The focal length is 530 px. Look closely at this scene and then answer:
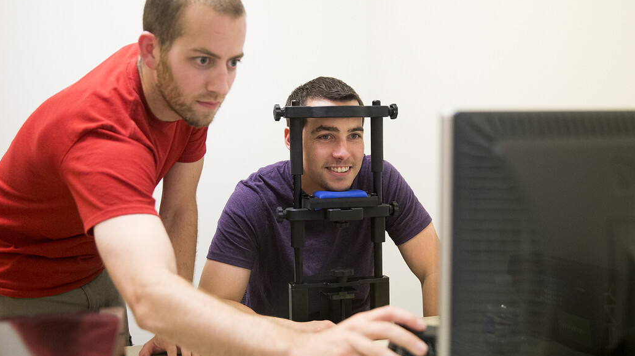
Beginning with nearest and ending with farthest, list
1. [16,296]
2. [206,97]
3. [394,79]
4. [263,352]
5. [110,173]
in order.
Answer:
[263,352], [110,173], [206,97], [16,296], [394,79]

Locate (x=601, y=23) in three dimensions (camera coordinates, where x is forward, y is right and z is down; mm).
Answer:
(1492, 799, -434)

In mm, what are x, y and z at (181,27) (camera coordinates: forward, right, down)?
(988, -255, -282)

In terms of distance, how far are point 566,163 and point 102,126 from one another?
73cm

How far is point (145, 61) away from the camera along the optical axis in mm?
1063

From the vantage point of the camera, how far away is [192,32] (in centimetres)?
98

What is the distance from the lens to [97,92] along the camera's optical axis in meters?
0.98

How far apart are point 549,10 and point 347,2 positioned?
1487mm

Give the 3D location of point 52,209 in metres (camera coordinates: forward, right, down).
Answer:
(1.11, -0.56, 0.07)

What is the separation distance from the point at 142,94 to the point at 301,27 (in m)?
1.95

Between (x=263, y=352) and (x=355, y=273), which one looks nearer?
(x=263, y=352)

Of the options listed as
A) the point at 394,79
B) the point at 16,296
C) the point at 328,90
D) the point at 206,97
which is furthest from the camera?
the point at 394,79

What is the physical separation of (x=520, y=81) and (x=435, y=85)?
22.6 inches

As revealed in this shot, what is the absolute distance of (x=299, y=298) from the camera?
1368 mm

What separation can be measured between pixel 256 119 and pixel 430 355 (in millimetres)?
2124

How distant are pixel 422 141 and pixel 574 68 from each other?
36.7 inches

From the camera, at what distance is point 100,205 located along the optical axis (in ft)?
2.69

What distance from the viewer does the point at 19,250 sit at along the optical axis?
122 cm

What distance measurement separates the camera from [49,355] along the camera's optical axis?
0.77m

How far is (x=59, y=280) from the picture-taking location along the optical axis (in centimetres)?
131

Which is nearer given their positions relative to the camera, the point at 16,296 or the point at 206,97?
the point at 206,97

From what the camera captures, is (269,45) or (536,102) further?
(269,45)

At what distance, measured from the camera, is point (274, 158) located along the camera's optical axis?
2.89 m
